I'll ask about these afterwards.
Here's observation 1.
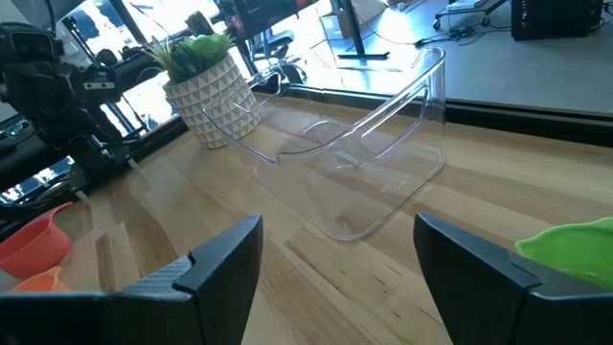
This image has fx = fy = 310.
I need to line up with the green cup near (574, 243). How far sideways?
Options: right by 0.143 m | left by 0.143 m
right by 0.143 m
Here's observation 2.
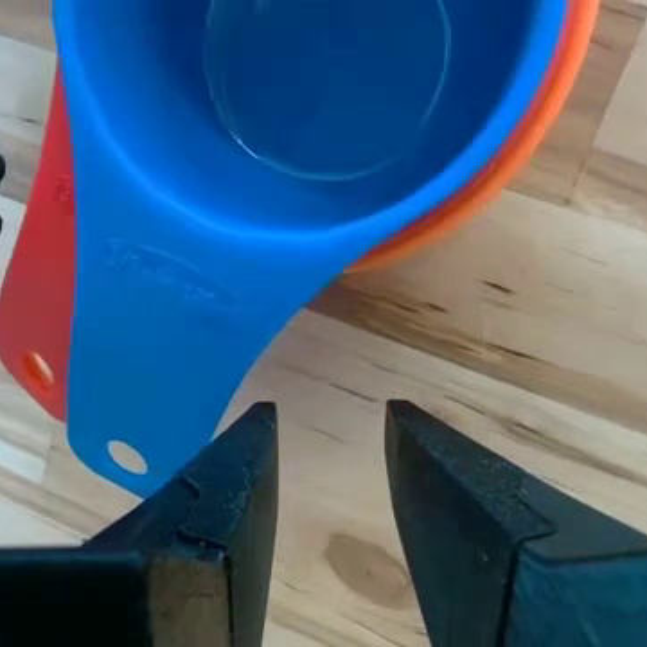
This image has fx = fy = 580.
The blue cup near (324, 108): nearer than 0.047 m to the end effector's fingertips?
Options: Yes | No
No
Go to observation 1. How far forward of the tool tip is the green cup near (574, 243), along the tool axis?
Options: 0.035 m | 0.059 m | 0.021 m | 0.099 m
0.059 m
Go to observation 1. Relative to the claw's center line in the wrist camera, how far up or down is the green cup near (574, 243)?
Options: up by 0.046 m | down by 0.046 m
down by 0.046 m
